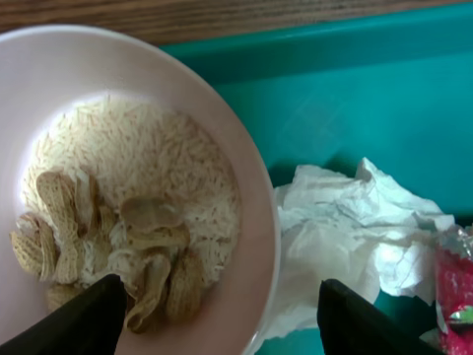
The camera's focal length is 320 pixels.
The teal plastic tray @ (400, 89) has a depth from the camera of 12cm.
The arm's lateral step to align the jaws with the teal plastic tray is 7cm to the right.
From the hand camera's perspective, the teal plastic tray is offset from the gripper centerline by 5cm up.
